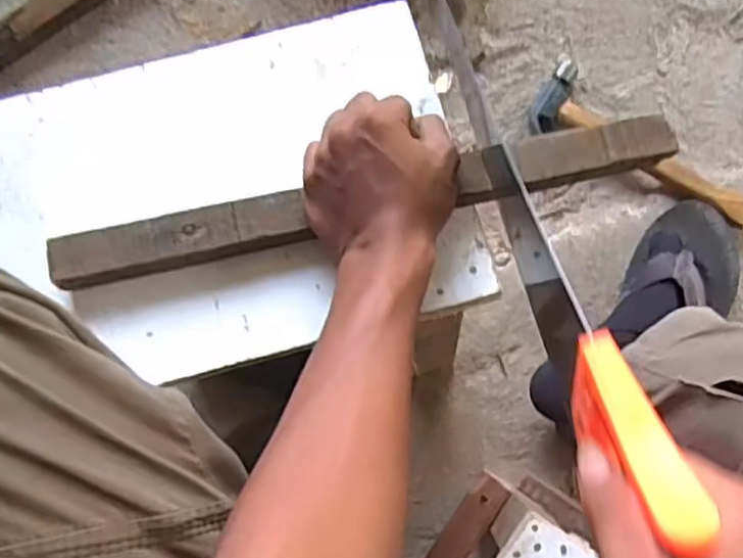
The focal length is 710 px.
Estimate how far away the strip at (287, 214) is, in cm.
45.4
